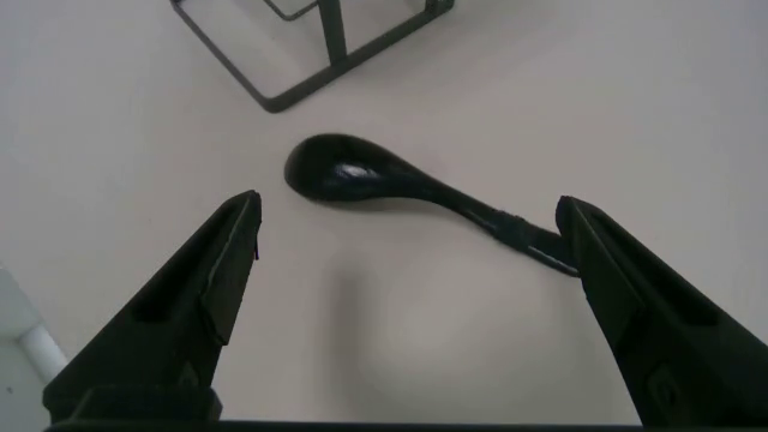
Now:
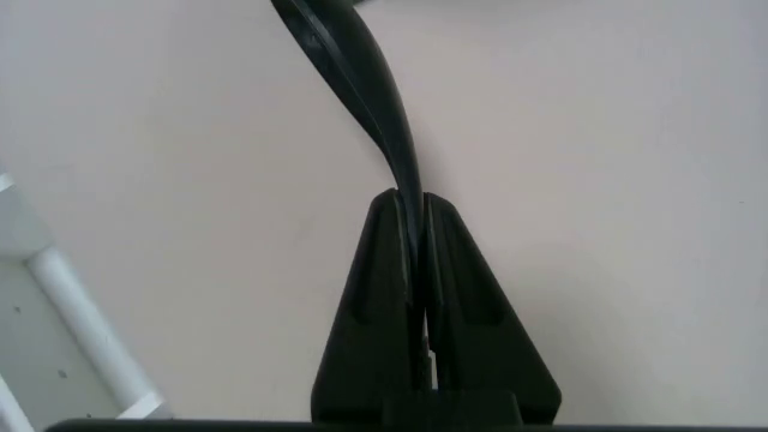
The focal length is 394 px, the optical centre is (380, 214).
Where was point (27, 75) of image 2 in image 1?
[17, 176]
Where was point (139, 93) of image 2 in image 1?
[119, 182]
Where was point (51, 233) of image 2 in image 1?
[38, 322]
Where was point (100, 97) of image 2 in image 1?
[83, 190]
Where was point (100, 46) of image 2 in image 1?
[83, 143]
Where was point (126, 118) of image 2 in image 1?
[108, 207]
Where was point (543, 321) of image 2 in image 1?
[506, 362]
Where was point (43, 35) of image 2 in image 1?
[32, 139]
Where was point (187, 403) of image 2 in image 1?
out of view
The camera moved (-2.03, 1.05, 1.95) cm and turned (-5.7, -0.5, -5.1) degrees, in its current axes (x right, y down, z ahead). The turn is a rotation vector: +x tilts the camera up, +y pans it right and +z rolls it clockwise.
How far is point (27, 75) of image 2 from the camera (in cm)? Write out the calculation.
Match in image 1: (17, 176)
Lens distortion: small
Corrected for the turn = (17, 176) rotated by (5.7, 0.5, 5.1) degrees = (23, 104)
Parallax in y = 104 - 75 = 29 px
Pixels from centre = 104 - 214 = -110 px
Depth = (focal length × move down - pixels from centre × move ahead) / parallax = (394 × 1.05 - (-110) × 1.95) / 29 = (413.7 - (-214.5)) / 29 = 628.2 / 29 = 21.7 cm
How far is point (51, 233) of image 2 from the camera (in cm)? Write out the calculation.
Match in image 1: (38, 322)
Lens distortion: small
Corrected for the turn = (38, 322) rotated by (5.7, 0.5, 5.1) degrees = (44, 251)
Parallax in y = 251 - 233 = 18 px
Pixels from centre = 251 - 214 = 37 px
Depth = (focal length × move down - pixels from centre × move ahead) / parallax = (394 × 1.05 - 37 × 1.95) / 18 = (413.7 - 72.15) / 18 = 341.55 / 18 = 19.0 cm
